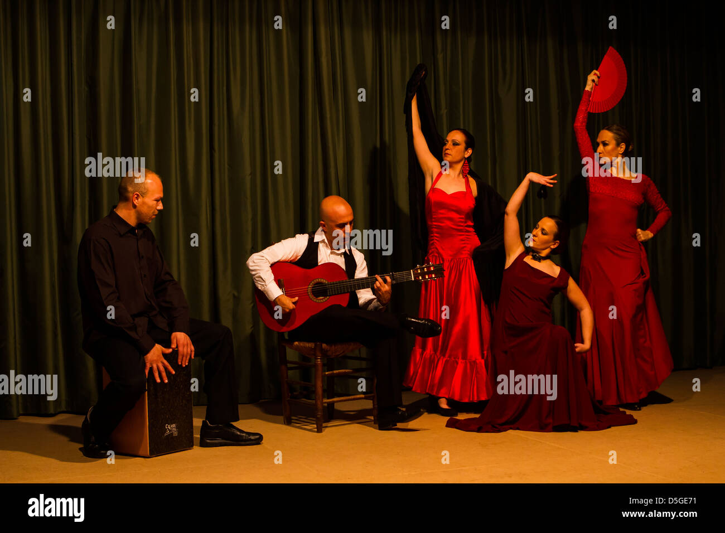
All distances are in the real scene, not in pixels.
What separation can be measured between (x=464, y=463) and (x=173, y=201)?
239 centimetres

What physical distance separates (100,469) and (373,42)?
3166mm

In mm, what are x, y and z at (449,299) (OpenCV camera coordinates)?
(488, 184, 4199)

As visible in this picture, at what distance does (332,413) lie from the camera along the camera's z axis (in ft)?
13.5

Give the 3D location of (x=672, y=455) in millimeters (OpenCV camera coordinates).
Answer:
(1355, 824, 3258)

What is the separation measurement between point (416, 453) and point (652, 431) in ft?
4.18

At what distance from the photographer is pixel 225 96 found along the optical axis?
461 cm

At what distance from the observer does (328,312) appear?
12.4ft

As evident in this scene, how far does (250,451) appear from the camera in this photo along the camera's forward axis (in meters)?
3.40

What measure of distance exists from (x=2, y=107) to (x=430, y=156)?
8.07ft

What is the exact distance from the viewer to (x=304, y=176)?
15.6ft

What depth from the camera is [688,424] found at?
12.8 ft

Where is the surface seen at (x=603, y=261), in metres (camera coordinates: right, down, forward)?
(1.43, -0.03, 4.43)

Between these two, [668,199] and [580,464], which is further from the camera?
[668,199]

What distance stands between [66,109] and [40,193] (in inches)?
20.1

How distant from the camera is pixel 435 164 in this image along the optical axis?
430cm

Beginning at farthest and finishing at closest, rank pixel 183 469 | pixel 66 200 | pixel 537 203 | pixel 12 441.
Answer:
1. pixel 537 203
2. pixel 66 200
3. pixel 12 441
4. pixel 183 469

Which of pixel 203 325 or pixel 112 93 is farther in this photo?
pixel 112 93

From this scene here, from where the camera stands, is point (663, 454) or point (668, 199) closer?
point (663, 454)

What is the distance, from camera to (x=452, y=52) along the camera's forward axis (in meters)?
5.10

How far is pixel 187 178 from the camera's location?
4.54 metres

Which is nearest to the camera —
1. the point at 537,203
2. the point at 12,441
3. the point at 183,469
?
the point at 183,469

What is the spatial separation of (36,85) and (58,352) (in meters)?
1.54
